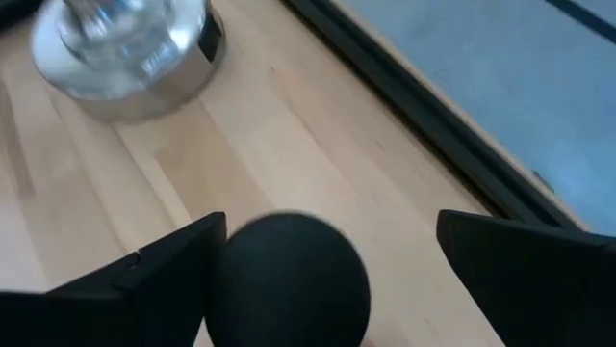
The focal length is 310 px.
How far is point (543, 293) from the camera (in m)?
0.067
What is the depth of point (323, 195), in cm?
19.6
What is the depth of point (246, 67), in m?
0.235
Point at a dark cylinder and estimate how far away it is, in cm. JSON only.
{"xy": [286, 280], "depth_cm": 8.3}
